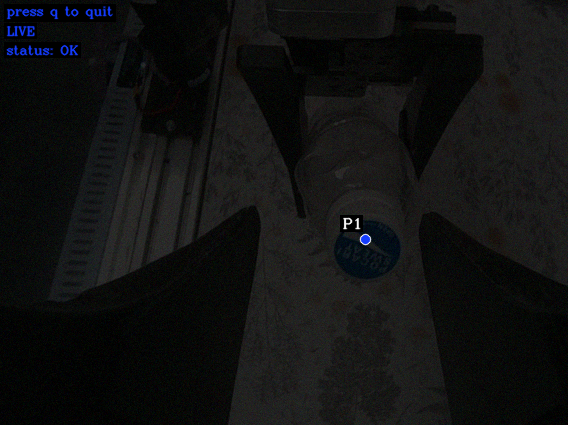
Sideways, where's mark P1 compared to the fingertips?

10 millimeters to the right

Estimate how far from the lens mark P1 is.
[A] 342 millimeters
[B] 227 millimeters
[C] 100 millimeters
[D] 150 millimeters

D

